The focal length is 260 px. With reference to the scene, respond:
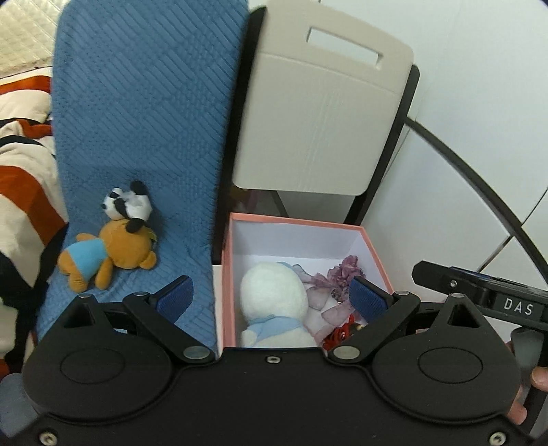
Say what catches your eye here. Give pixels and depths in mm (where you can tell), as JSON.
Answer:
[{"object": "pink box", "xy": [295, 223]}, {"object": "white plush", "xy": [274, 292], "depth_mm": 395}, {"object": "blue blanket", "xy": [144, 120], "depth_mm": 395}, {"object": "orange bear", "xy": [113, 252], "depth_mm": 446}]

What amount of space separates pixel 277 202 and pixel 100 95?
0.856m

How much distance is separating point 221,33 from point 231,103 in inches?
4.70

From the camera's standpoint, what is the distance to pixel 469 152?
0.398m

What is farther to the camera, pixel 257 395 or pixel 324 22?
pixel 324 22

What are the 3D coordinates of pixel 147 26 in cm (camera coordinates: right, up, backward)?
(-19.8, 30.0, -29.1)

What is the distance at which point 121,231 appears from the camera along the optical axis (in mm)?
458

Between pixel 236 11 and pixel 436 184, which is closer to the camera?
pixel 236 11

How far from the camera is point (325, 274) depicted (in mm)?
604

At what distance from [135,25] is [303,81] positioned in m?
0.300

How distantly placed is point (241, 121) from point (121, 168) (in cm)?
26.4

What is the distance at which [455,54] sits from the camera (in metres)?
0.392

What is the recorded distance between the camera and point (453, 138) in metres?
0.438

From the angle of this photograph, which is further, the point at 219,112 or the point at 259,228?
the point at 259,228

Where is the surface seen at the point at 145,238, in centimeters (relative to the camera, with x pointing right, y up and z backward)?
(-26.7, -4.6, -49.6)

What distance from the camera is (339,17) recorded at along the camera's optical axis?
0.317 metres

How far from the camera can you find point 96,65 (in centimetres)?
32.0

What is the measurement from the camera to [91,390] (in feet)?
0.125
